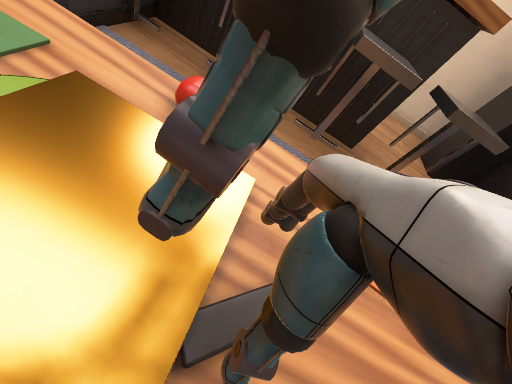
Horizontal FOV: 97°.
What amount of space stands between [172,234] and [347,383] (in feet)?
1.180

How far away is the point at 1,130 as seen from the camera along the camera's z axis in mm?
260

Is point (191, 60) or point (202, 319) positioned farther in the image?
point (191, 60)

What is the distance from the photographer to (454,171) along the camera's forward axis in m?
2.322

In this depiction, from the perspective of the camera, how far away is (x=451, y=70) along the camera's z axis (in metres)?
2.661

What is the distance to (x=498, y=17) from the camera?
115.8 centimetres

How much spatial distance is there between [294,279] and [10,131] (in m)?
0.363

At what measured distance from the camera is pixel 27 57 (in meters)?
0.359

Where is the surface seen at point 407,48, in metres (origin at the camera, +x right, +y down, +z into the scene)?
(0.928, -0.879, 1.378)

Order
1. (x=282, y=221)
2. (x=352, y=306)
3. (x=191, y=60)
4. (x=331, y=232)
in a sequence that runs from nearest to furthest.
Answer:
(x=331, y=232) → (x=282, y=221) → (x=352, y=306) → (x=191, y=60)

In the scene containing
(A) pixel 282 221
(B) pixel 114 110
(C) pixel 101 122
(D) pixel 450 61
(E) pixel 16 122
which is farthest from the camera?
(D) pixel 450 61

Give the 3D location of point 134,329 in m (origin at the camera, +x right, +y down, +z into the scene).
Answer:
(-0.116, 0.131, 0.214)

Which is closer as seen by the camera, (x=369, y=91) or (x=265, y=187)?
(x=265, y=187)

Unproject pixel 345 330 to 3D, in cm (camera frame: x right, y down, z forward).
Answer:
(13.6, 21.1, 34.2)

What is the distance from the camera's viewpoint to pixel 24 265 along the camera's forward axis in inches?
8.05

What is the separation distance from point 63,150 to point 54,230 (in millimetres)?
109

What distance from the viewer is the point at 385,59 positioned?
105.9 centimetres

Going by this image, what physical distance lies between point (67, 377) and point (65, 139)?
25.9cm

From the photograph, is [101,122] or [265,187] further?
[265,187]

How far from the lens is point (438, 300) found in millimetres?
57

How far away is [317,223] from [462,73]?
3781 millimetres

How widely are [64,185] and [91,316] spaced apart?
0.149m

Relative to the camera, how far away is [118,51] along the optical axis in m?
0.469
